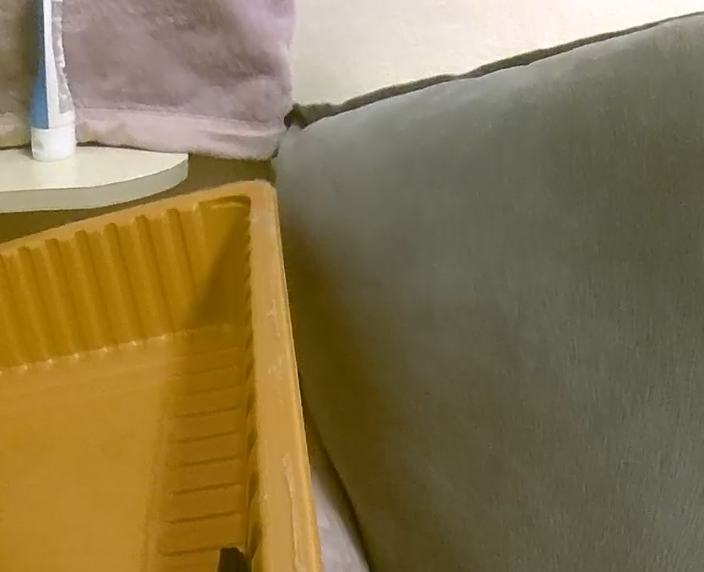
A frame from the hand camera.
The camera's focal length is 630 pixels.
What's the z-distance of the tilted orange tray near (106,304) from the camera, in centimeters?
~26.4 centimeters
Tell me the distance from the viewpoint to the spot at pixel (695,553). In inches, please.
~5.5 inches
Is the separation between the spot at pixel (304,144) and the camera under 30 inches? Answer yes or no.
yes
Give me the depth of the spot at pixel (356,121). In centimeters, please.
~31.5 centimeters
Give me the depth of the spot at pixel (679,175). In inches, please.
~6.6 inches
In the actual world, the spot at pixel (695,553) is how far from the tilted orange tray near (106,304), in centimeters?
~24.6 centimeters
